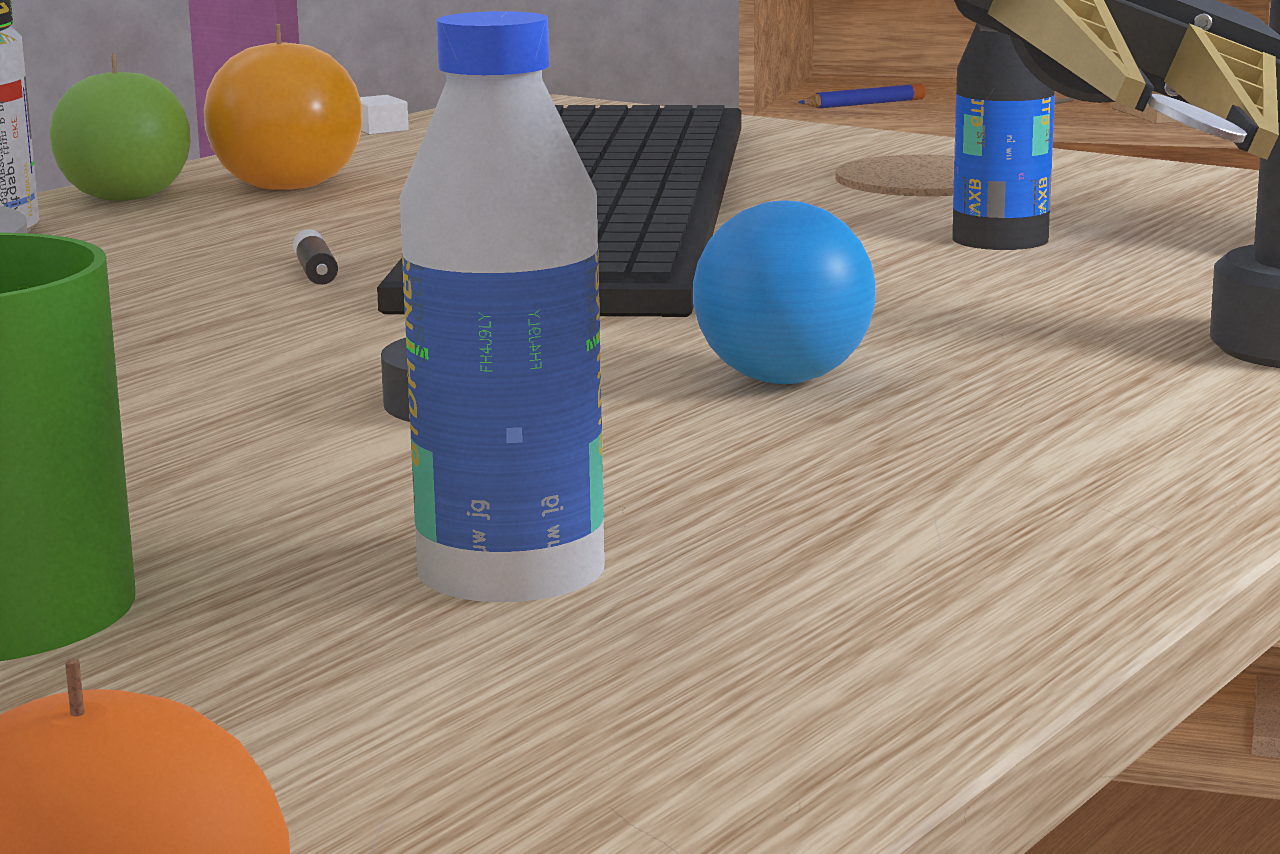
Q: Need depth of point (114, 666) from the camera. [mm] Tell me briefly.
A: By my estimate, point (114, 666) is 591 mm from the camera.
Q: How far does the bottle @ (1001, 148) sit from the coaster @ (900, 175) (mm)? Use a full sentence.
A: The distance from the coaster @ (900, 175) to the bottle @ (1001, 148) is 165 mm.
Q: Checking: how far is point (1093, 172) from my camera right now (mm)? Tell me briefly.
A: Point (1093, 172) is at a depth of 1200 mm.
Q: What's the distance from my viewpoint to the coaster @ (900, 175) (mm)? Use a full sentence.
A: The camera sees the coaster @ (900, 175) at a depth of 1179 mm.
Q: i need the depth for the bottle @ (1001, 148)
[mm] Use a full sentence.
A: Looking through the camera, the bottle @ (1001, 148) is about 1017 mm away.
Q: Please compare the ball @ (784, 292) and point (594, 344) and say which is nearer to the camera. Use a full sentence.
A: Of point (594, 344) and the ball @ (784, 292), the one nearer the lens is point (594, 344).
Q: checking depth order, point (151, 32) or point (1070, 166) nearer the camera? Use a full sentence.
A: Measured from the camera, the closer of point (151, 32) and point (1070, 166) is point (1070, 166).
Q: Give the depth of point (487, 288) relative to the camera. [mm] Tell me briefly.
A: Point (487, 288) appears at a camera distance of 603 mm.
